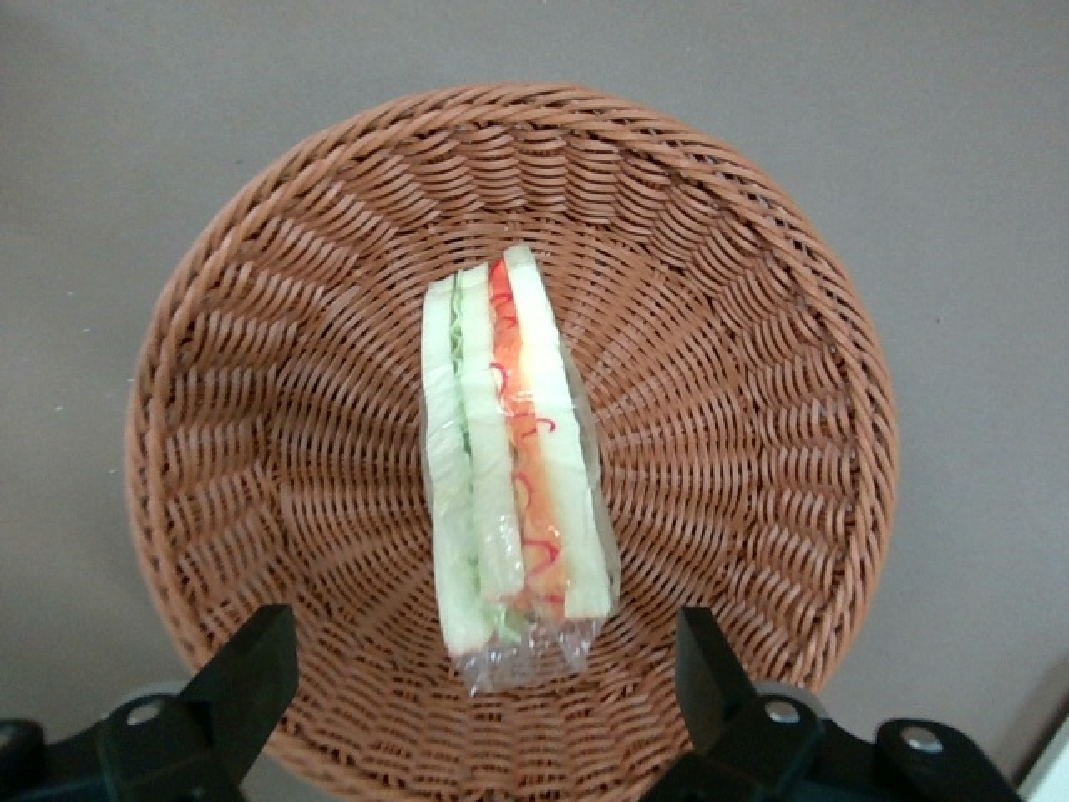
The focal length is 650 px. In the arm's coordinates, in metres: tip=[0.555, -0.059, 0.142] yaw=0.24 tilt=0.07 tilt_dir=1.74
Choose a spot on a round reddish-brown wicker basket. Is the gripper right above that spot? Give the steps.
Round reddish-brown wicker basket: pixel (251, 383)
Going straight down, the gripper lands at: (494, 595)
Gap right in the image: about -0.109 m
Gap up in the image: about 0.054 m
Image right, in the arm's axes = (cos(yaw), sin(yaw)) = (cos(0.24), sin(0.24)) = (0.971, 0.238)
Image up, in the arm's axes = (-sin(yaw), cos(yaw)) = (-0.238, 0.971)
Move = gap right * image right + gap up * image up = -0.109 * (0.971, 0.238) + 0.054 * (-0.238, 0.971) = (-0.119, 0.026) m
Goal = tip + move = (0.555, -0.059) + (-0.119, 0.026) = (0.436, -0.033) m
Length of the move = sqrt((-0.119)^2 + 0.026^2) = 0.122 m
Lined up (within 0.02 m)? 0.122 >= 0.02, so no
